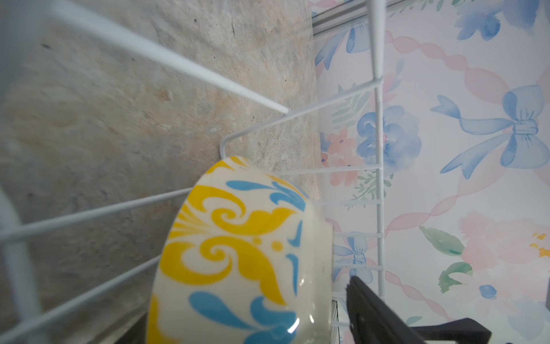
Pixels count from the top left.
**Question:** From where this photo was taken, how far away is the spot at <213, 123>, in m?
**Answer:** 0.153

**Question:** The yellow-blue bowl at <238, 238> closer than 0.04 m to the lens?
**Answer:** no

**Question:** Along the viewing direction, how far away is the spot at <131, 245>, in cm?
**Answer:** 9.9

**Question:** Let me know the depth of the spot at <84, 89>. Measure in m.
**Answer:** 0.084

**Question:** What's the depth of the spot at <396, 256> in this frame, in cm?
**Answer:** 49.4

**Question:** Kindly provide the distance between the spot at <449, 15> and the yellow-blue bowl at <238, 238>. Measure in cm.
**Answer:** 58.1

